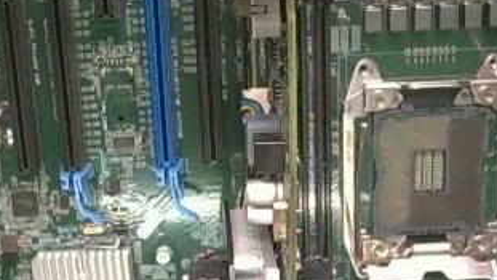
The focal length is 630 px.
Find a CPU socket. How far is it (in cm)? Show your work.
Location: (422, 172)
Edges: (429, 80), (429, 272)
Size in pixels = 272 − 80 = 192 px
Real size ≈ 8.7 cm
Distance = focal length × real size ÷ size in pixels = 630 × 8.7 ÷ 192 = 28.5 cm
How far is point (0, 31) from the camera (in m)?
0.27
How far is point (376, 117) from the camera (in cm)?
27.4
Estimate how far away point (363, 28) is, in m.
0.27
